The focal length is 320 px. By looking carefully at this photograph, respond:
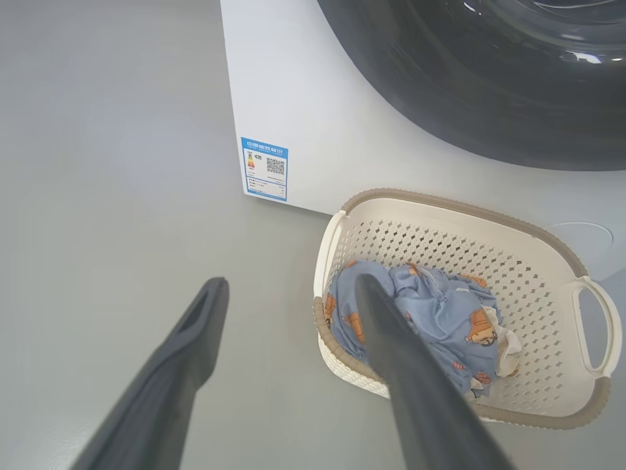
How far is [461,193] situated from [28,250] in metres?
0.59

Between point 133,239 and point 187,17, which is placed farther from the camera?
point 187,17

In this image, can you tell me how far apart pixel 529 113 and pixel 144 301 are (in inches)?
18.64

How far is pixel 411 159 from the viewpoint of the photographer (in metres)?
0.38

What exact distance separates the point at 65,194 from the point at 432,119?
0.54 m

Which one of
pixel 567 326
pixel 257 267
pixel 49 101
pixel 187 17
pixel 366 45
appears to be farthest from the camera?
pixel 187 17

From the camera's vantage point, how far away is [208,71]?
2.280ft

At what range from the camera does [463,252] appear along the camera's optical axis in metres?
0.44

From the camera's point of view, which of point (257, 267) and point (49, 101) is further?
point (49, 101)

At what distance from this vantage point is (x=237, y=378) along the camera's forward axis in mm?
390

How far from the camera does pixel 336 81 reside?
0.32 meters

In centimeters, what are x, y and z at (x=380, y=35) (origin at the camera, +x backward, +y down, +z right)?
(-25.4, -15.8, 5.3)

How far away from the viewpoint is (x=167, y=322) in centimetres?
41.6

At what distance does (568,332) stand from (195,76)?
0.76 meters

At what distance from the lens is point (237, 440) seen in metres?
0.36

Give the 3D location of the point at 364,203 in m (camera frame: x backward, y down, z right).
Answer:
(-0.394, -0.038, 0.062)

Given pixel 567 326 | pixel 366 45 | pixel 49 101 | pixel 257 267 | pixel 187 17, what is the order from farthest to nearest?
pixel 187 17
pixel 49 101
pixel 257 267
pixel 567 326
pixel 366 45

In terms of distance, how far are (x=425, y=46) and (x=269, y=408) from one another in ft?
1.30

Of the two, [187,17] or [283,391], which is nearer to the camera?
[283,391]

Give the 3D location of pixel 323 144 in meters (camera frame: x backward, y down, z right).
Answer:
(-0.397, -0.110, 0.012)

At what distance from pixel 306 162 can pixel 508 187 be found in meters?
0.24

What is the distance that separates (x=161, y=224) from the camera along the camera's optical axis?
490 millimetres

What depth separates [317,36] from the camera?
0.29 m
